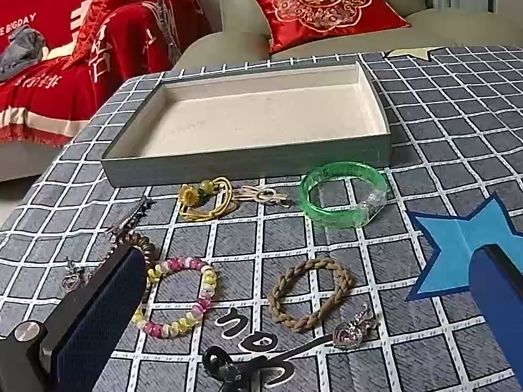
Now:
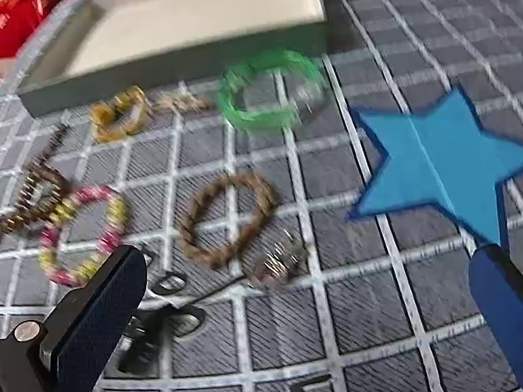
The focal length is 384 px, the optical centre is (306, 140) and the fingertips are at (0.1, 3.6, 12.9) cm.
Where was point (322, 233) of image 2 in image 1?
[389, 308]
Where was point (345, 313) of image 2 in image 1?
[408, 367]
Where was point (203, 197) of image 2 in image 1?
[289, 276]
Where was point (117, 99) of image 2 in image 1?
[203, 184]
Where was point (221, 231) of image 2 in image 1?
[306, 303]
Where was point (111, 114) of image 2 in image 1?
[196, 196]
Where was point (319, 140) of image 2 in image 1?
[384, 237]
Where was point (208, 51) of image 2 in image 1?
[283, 152]
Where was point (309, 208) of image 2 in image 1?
[378, 289]
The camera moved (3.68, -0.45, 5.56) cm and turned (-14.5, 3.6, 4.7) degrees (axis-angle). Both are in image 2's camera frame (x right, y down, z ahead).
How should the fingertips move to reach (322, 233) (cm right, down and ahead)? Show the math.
Same point in image 1: (389, 308)
Lens distortion: too large to triangulate
Depth by eye ~ 19.6 cm
Right of the camera ~ 0.9 cm
Down from the camera ~ 4.9 cm
From the fingertips = (right, down, depth) - fingertips = (0.9, 4.9, 19.6) - (0.1, 3.6, 12.9) = (0.8, 1.3, 6.7) cm
Between the fingers? no
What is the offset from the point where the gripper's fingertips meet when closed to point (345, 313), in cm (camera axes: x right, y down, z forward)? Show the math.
Same point in image 1: (408, 367)
Lens distortion: too large to triangulate
Depth by eye ~ 16.3 cm
Right of the camera ~ 1.8 cm
Down from the camera ~ 8.0 cm
From the fingertips = (right, down, depth) - fingertips = (1.8, 8.0, 16.3) - (0.1, 3.6, 12.9) = (1.7, 4.4, 3.4) cm
Between the fingers? no
